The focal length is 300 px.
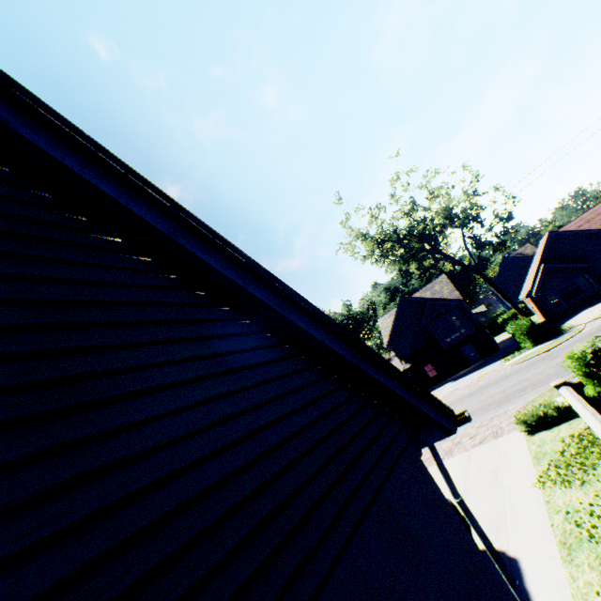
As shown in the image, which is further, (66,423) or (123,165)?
(123,165)

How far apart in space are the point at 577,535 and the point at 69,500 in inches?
339

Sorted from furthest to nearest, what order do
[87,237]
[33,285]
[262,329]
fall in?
[262,329]
[87,237]
[33,285]

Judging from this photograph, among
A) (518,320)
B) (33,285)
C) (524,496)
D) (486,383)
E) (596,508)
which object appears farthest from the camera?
(518,320)

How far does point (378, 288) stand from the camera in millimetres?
77812

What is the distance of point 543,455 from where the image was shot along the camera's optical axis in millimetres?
9039

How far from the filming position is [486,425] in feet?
45.4

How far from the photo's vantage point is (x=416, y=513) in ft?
9.69

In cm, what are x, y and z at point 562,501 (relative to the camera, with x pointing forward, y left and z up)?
(684, -597, -458)

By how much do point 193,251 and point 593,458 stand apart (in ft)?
34.9

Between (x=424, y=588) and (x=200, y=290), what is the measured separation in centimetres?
305

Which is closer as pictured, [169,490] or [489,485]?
[169,490]

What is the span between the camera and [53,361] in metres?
1.50

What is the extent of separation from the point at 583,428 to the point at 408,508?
9.89m

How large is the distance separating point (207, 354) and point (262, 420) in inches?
25.4

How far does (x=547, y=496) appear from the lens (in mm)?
7309

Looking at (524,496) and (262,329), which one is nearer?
(262,329)

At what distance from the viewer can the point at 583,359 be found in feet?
31.6

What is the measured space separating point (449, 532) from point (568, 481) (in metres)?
6.75

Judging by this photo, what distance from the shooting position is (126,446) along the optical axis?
150 centimetres

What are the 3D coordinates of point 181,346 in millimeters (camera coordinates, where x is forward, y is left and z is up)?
(2135, 844, -324)

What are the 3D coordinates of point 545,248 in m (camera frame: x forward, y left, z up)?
(31.36, -25.53, 5.44)

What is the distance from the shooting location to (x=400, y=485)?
10.0 feet
